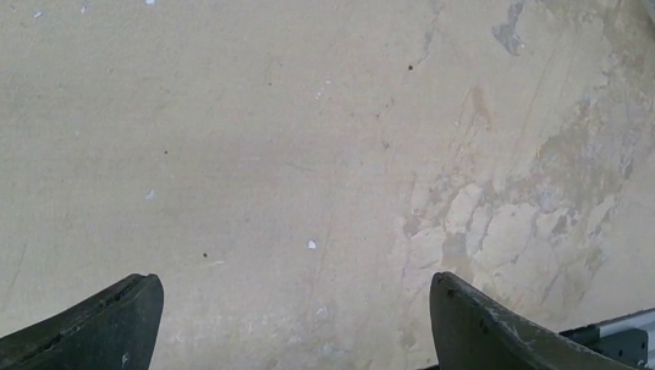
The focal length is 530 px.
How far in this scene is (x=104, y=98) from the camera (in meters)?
0.26

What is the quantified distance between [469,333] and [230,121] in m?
0.21

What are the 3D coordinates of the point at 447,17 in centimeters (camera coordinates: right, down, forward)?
(8.5, -11.8, 37.5)

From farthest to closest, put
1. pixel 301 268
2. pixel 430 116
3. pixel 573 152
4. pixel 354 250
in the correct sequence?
pixel 573 152, pixel 430 116, pixel 354 250, pixel 301 268

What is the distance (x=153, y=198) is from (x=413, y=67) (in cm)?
19.4

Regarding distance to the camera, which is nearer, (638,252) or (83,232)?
(83,232)

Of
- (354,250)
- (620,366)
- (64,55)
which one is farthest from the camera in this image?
(354,250)

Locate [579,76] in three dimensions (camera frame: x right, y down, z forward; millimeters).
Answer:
(219, -94, 460)

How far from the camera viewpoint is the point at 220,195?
0.956 ft

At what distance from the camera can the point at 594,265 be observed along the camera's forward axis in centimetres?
48.6

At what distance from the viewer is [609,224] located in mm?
495

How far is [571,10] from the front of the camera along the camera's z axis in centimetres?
44.9

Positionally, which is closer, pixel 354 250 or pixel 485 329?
pixel 485 329

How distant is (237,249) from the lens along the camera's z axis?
0.30 metres

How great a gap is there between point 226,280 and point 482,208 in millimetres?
208

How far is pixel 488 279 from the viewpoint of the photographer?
410mm

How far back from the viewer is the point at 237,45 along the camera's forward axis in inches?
11.53

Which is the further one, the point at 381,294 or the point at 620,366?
the point at 381,294

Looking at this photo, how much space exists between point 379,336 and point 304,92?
0.558 ft

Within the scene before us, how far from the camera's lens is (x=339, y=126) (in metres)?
0.33

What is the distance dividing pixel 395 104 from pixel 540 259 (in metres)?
0.20

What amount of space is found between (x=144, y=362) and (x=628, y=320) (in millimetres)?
524

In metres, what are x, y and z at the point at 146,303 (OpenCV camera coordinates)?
(-0.047, 0.030, 0.133)
